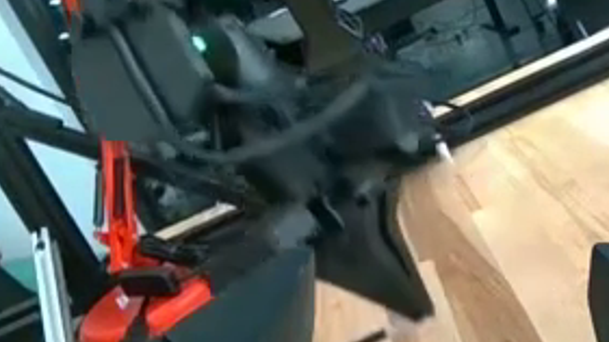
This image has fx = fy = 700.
What is the distance between the camera and point column 141, row 83? (in millimetres) Roughly is fine.
323 mm
What is the distance between the camera and point column 159, row 3? (in millimetres) Roughly is fine.
333 mm
What is the distance between the camera and point column 566, row 20? (in millimetres) Roughly is fine.
3339 mm
What is the distance between the camera and point column 573, row 5? (in millimetres) Roughly is fine.
3332 mm
What is the distance between the camera and point column 74, row 68? (in millimetres) Roughly is fine.
331 mm
What is the distance between the camera and point column 133, row 271? (in millimetres) Roughly is fine.
678 mm
What is the depth value of point column 477, row 301? (in millimetres) Roughly is fine.
463 mm
